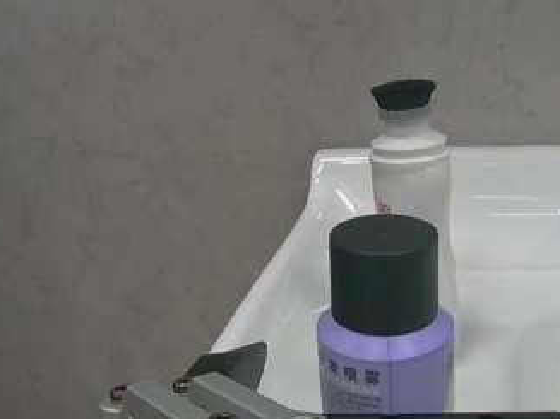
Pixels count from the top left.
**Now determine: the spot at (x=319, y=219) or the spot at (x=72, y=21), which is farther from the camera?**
The spot at (x=72, y=21)

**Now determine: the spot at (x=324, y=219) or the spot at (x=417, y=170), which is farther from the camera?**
The spot at (x=324, y=219)

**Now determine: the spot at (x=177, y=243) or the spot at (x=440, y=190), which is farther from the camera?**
The spot at (x=177, y=243)

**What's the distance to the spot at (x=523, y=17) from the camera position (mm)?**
452 mm

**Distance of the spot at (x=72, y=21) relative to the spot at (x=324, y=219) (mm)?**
246 mm

